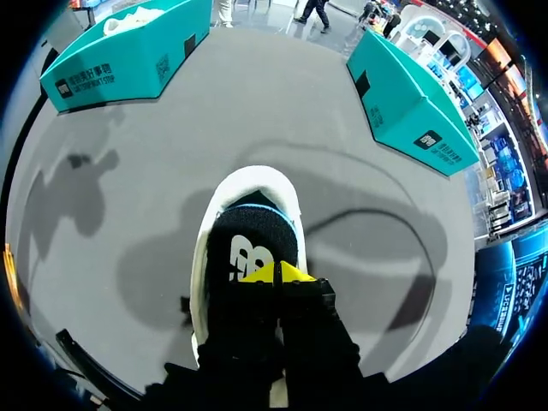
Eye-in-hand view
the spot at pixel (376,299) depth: 8 in
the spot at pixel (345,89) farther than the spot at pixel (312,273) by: 5 in
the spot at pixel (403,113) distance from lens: 9 in
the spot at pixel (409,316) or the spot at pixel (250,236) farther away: the spot at pixel (409,316)
